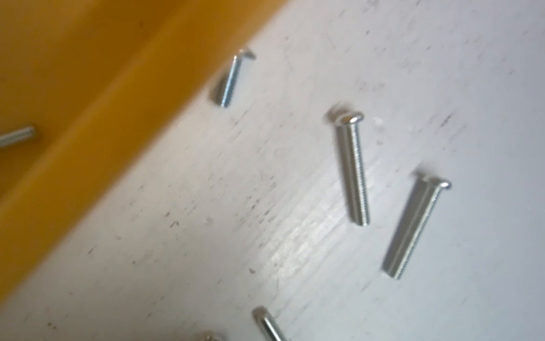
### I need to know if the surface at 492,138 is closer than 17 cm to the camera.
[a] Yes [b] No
a

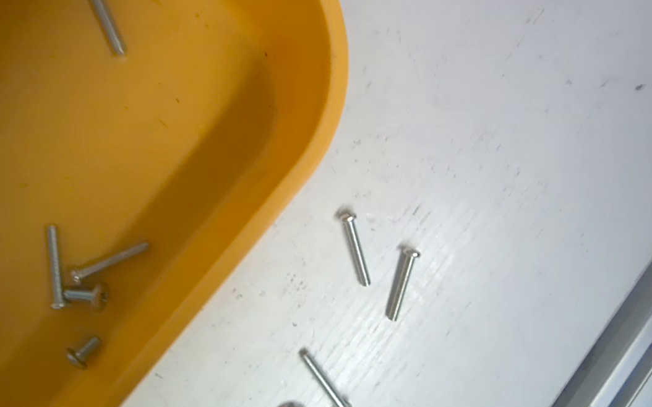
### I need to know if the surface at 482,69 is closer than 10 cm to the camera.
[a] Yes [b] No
b

